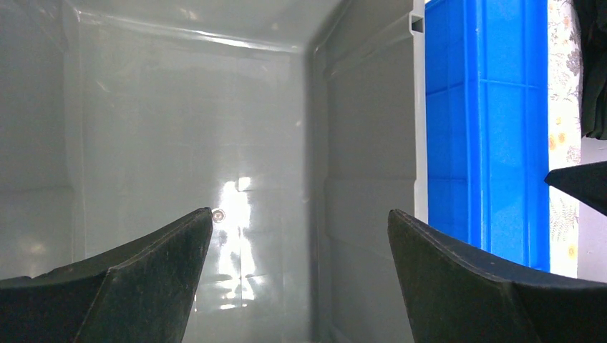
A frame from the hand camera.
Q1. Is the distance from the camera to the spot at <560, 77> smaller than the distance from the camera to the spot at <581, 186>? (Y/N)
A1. N

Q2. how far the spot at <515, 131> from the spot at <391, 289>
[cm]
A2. 17.4 centimetres

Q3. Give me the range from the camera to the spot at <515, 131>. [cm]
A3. 26.4 centimetres

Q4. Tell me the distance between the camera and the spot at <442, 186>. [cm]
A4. 26.6 centimetres

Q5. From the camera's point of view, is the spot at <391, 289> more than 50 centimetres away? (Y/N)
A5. N

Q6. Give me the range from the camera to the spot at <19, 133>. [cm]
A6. 27.4 centimetres

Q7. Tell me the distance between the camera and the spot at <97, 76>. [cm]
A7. 29.8 centimetres

